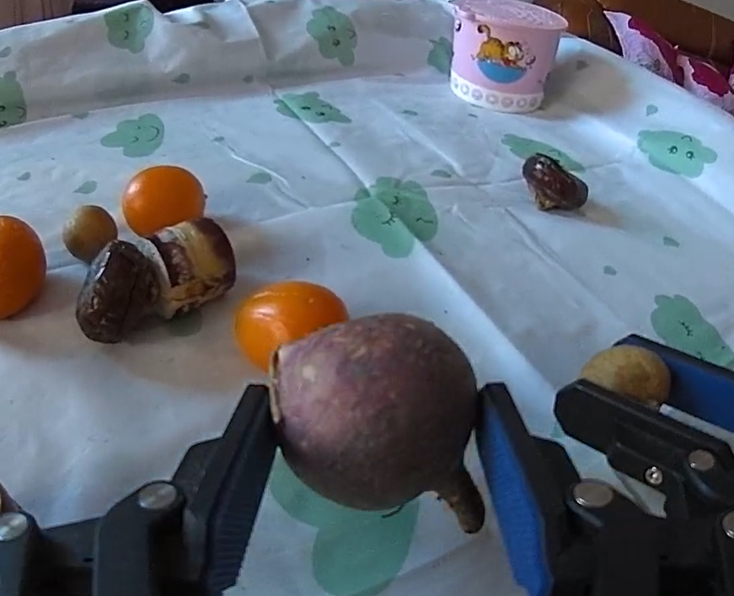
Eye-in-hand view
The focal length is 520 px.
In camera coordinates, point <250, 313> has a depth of 7 inches.
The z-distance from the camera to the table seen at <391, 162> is 12 inches.
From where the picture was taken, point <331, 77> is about 16 inches away.
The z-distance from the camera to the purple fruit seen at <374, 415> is 4 inches.
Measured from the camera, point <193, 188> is 9 inches away.
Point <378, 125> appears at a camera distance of 14 inches.
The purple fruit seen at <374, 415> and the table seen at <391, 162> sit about 9 inches from each other.
